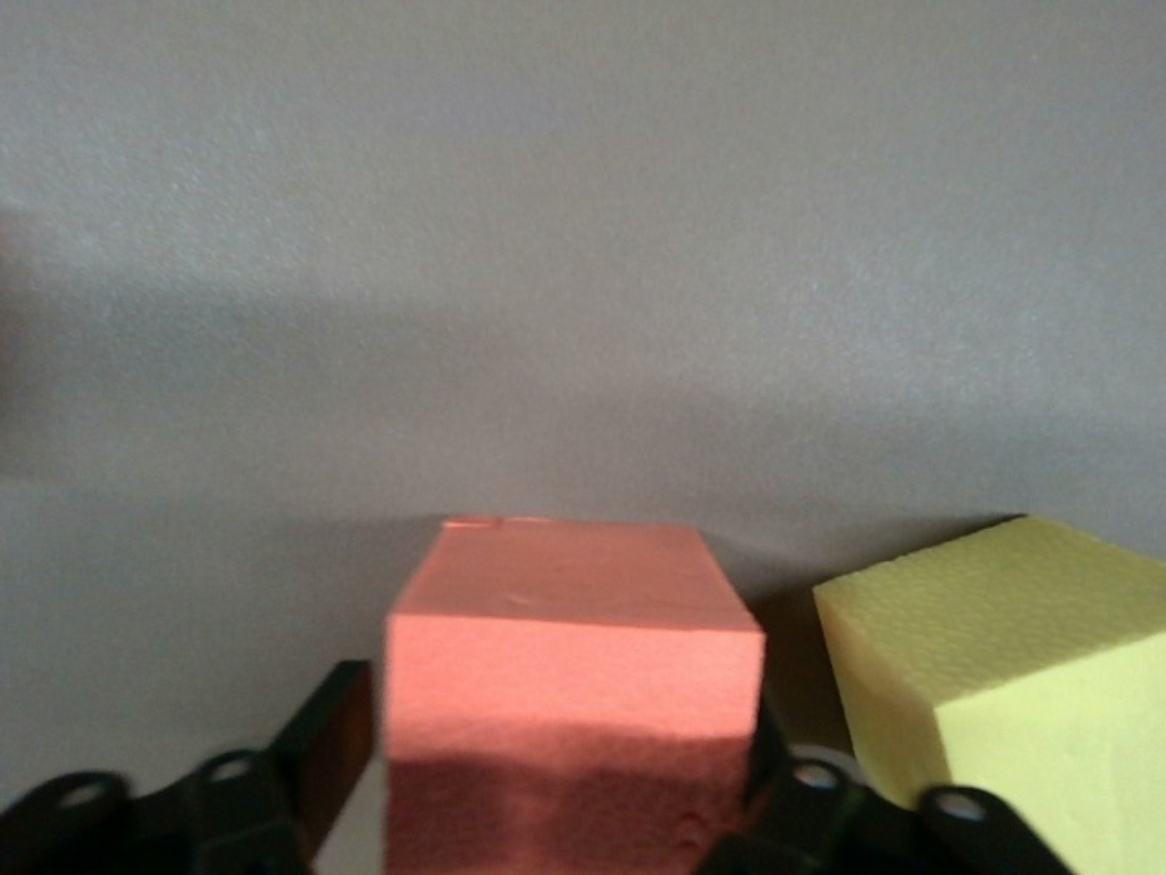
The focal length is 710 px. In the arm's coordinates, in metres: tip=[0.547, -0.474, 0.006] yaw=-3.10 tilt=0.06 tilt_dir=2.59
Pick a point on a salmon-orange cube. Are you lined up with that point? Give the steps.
Salmon-orange cube: at (571, 702)
Going straight down, the gripper lands at: (544, 712)
Gap right in the picture ≈ 0.006 m
Gap up in the picture ≈ 0.029 m
Picture right, in the arm's axes = (cos(yaw), sin(yaw)) = (cos(-3.10), sin(-3.10)) = (-0.999, -0.042)
Picture up, in the arm's axes = (-sin(yaw), cos(yaw)) = (0.042, -0.999)
Move = gap right × picture right + gap up × picture up = 0.006 × (-0.999, -0.042) + 0.029 × (0.042, -0.999) = (-0.005, -0.029) m
New position = tip + move = (0.547, -0.474) + (-0.005, -0.029) = (0.542, -0.503) m
Length of the move = √((-0.005)² + (-0.029)²) = 0.029 m
Lined up (within 0.02 m)? 0.029 ≥ 0.02, so no
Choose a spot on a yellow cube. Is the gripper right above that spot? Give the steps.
Yellow cube: at (1021, 682)
Going straight down, the gripper lands at: (544, 712)
Gap right in the picture ≈ 0.082 m
Gap up in the picture ≈ 0.027 m
Picture right, in the arm's axes = (cos(yaw), sin(yaw)) = (cos(-3.10), sin(-3.10)) = (-0.999, -0.042)
Picture up, in the arm's axes = (-sin(yaw), cos(yaw)) = (0.042, -0.999)
Move = gap right × picture right + gap up × picture up = 0.082 × (-0.999, -0.042) + 0.027 × (0.042, -0.999) = (-0.081, -0.030) m
New position = tip + move = (0.547, -0.474) + (-0.081, -0.030) = (0.466, -0.504) m
Length of the move = √((-0.081)² + (-0.030)²) = 0.086 m
Lined up (within 0.02 m)? 0.086 ≥ 0.02, so no
